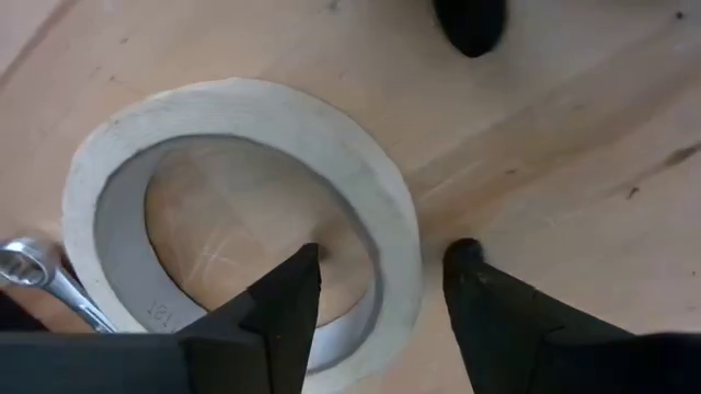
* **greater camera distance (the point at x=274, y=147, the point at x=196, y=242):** The point at x=196, y=242.
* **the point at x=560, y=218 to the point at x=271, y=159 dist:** 8 centimetres.
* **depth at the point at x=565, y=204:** 9 centimetres.
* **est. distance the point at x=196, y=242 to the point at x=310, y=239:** 4 centimetres.
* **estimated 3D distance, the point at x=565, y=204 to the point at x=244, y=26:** 9 centimetres.
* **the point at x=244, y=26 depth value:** 8 centimetres.
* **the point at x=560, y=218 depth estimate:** 9 centimetres.
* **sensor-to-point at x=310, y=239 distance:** 10 centimetres.
